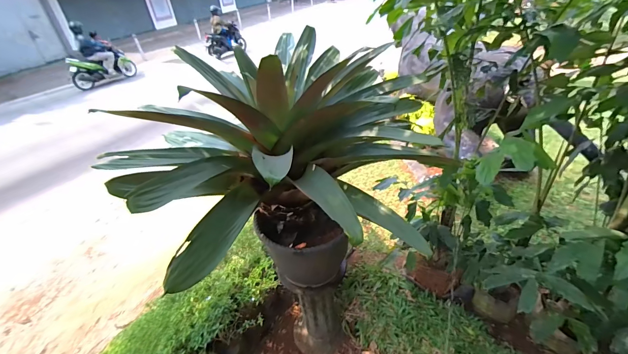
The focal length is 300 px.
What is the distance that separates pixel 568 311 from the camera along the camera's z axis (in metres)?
1.178

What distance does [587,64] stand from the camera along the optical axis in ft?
3.716

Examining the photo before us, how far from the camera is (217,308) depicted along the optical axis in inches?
48.36

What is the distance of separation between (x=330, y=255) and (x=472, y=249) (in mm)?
613

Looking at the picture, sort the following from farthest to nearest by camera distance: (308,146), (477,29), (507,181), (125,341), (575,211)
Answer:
1. (507,181)
2. (575,211)
3. (125,341)
4. (477,29)
5. (308,146)

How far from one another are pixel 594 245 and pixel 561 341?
705 millimetres

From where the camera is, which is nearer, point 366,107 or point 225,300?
point 366,107

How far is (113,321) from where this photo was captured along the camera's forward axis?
2119 millimetres

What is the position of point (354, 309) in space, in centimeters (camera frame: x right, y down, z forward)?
(21.5, 70.6, 160.0)

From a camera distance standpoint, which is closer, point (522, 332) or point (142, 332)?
point (142, 332)

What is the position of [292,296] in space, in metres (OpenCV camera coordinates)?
(-0.126, 0.697, 1.755)

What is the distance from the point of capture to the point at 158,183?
69.9cm

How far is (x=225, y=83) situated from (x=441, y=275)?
137.4 centimetres

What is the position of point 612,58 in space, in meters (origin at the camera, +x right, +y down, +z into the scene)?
(1.025, -0.406, 1.030)

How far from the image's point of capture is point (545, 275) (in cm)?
92.5

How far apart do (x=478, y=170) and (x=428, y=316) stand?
81.8cm

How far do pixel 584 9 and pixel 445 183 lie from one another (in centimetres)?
81.3

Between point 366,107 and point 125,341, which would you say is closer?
point 366,107

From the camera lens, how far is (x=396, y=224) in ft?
2.587

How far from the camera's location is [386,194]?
2.487 m

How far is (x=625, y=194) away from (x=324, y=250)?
41.04 inches

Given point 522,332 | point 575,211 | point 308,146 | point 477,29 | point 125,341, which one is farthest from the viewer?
point 575,211

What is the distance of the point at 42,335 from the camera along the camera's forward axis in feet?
6.607
